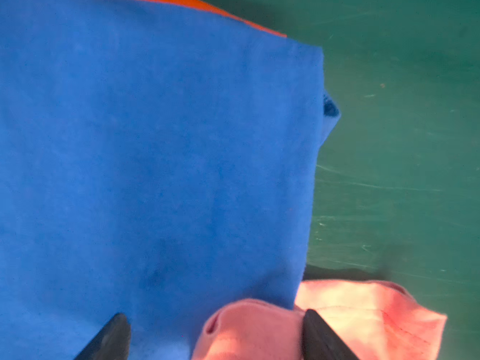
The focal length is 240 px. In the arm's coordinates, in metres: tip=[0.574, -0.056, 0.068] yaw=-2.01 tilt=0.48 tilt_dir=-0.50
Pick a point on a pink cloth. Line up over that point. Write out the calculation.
Pink cloth: at (250, 340)
Where the gripper would land: (212, 315)
Offset right in the image ≈ 0.014 m
Offset up in the image ≈ -0.003 m
Image right, in the arm's axes = (cos(yaw), sin(yaw)) = (cos(-2.01), sin(-2.01)) = (-0.425, -0.905)
Image up, in the arm's axes = (-sin(yaw), cos(yaw)) = (0.905, -0.425)
Move = offset right * image right + offset up * image up = 0.014 * (-0.425, -0.905) + (-0.003) * (0.905, -0.425) = (-0.009, -0.011) m
New position = tip + move = (0.574, -0.056) + (-0.009, -0.011) = (0.565, -0.067) m
Distance to move = sqrt((-0.009)^2 + (-0.011)^2) = 0.014 m
Lined up already (within 0.02 m)? 0.014 < 0.02, so yes
